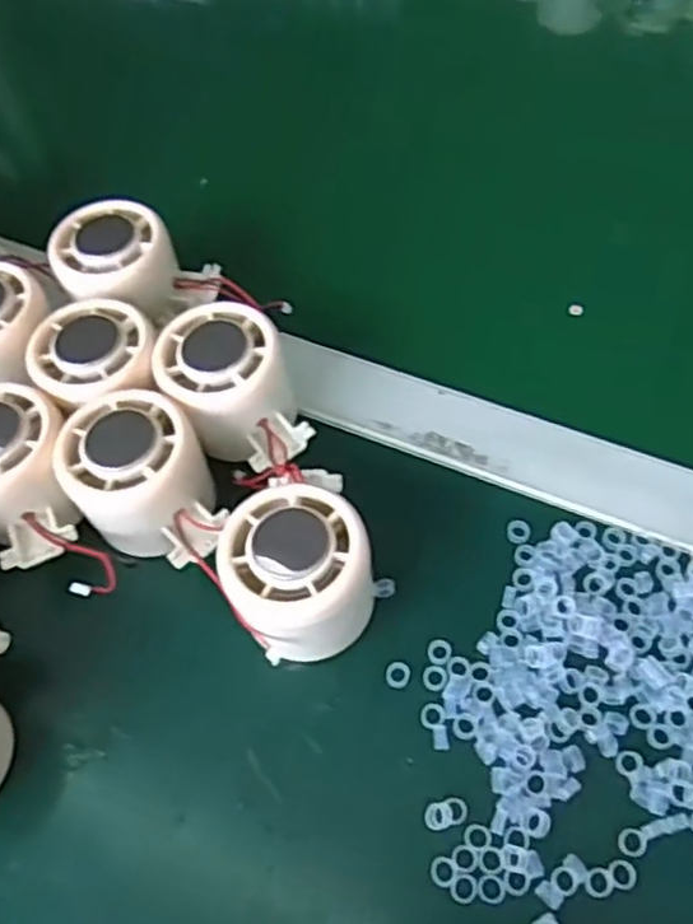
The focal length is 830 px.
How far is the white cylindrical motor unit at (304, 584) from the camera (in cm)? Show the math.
Opposite edges: (296, 483), (296, 663)
True size ≈ 7.1 cm
Size in the image = 663 − 483 = 180 px
Distance from the camera = focal length × true size / size in the image = 830 × 7.1 / 180 = 32.7 cm
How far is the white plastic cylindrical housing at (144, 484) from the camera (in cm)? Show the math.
Opposite edges: (67, 419), (171, 549)
True size ≈ 7.1 cm
Size in the image = √((171 − 67)² + (549 − 419)²) = 166 px
Distance from the camera = focal length × true size / size in the image = 830 × 7.1 / 166 = 35.5 cm
